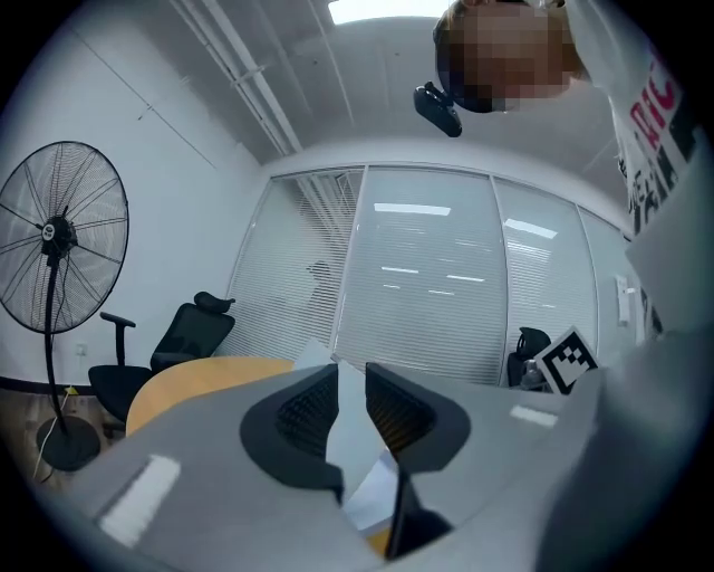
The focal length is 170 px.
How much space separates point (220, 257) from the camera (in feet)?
4.395

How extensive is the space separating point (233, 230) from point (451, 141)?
7.927 feet

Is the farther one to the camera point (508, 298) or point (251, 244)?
point (251, 244)

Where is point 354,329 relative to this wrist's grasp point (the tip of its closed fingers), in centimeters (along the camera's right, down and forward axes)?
(0.5, 24.5, 94.7)

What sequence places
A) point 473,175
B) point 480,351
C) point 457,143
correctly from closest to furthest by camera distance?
point 480,351
point 473,175
point 457,143

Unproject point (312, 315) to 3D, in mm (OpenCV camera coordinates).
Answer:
(-272, 228, 1135)

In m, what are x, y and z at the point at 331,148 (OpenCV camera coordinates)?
(-0.223, -1.490, 1.560)

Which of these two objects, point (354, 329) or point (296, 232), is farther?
point (296, 232)

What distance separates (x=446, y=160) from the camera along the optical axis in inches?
48.23

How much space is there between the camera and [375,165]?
1.348m

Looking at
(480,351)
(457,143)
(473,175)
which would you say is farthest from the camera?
(457,143)

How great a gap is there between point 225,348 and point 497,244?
2346 millimetres

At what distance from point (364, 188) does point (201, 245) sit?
1.509m

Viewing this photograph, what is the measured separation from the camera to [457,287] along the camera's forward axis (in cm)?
97.9

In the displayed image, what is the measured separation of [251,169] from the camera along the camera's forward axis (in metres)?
1.587

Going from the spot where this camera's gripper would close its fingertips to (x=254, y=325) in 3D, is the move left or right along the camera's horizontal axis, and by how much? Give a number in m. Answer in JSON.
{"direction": "left", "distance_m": 0.792}

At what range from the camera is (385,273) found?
110.4cm

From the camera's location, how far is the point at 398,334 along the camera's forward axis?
99.0cm

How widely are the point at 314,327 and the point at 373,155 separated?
5.365 feet

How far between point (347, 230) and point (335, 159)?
3.000ft

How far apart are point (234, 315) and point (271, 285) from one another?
18.57 inches

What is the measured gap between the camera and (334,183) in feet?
4.687

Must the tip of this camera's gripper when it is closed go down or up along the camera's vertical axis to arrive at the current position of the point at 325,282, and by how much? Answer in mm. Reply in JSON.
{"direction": "up", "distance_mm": 58}

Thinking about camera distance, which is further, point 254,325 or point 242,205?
point 242,205

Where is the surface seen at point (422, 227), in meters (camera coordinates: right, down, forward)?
(0.506, -0.400, 1.128)

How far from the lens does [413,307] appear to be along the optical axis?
1011 mm

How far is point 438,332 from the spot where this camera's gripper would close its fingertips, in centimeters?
101.3
